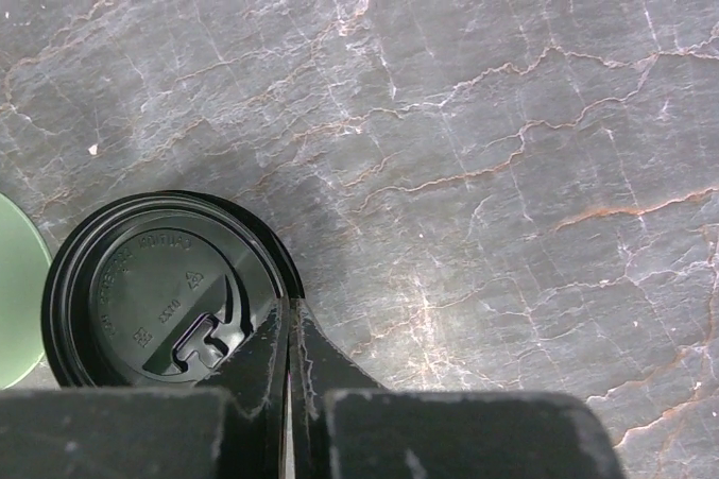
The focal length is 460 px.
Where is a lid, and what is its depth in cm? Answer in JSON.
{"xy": [172, 271], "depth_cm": 17.1}
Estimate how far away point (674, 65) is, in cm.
17.4
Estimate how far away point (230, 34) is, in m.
0.187
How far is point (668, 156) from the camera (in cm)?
17.8
